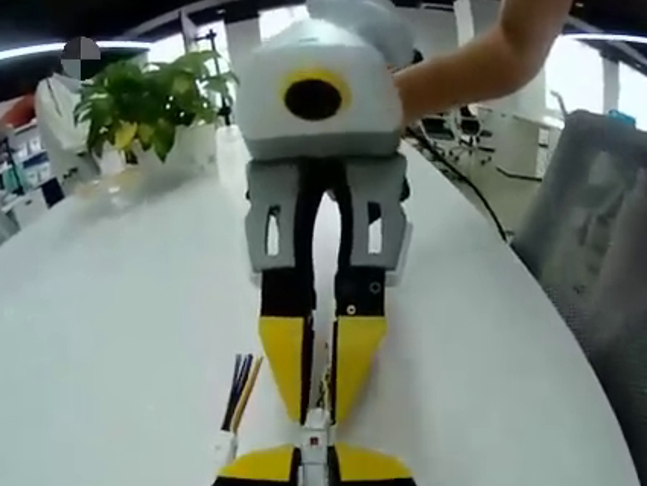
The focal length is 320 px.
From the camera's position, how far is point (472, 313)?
0.719 feet

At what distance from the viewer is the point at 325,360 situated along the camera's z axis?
0.631ft

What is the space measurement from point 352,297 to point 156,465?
0.142m

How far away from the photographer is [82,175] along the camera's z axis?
45.00 inches

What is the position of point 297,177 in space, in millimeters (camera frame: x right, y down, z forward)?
(-13, -34, 161)

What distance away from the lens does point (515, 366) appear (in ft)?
0.554

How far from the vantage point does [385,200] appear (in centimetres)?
15.4

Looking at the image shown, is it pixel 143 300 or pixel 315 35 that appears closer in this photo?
pixel 315 35

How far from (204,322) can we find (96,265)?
0.244 m

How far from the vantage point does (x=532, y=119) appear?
9.311 feet

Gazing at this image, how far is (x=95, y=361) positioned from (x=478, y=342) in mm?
295

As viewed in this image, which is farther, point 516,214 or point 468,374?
point 516,214

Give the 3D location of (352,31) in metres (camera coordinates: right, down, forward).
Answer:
(0.013, -0.094, 0.118)

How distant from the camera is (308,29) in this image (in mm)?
116

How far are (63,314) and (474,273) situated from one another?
0.425 meters

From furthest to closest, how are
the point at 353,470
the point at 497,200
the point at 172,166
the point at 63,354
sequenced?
the point at 497,200 > the point at 172,166 > the point at 63,354 > the point at 353,470

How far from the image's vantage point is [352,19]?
119mm

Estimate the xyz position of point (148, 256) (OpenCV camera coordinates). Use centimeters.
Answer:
(-21.4, 1.1, 35.0)

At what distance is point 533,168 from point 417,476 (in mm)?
3905

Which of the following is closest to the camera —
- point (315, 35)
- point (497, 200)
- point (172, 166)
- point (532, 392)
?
point (315, 35)

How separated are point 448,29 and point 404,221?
238.17 inches

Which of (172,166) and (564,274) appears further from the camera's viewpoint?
(172,166)

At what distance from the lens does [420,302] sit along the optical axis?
0.774 feet
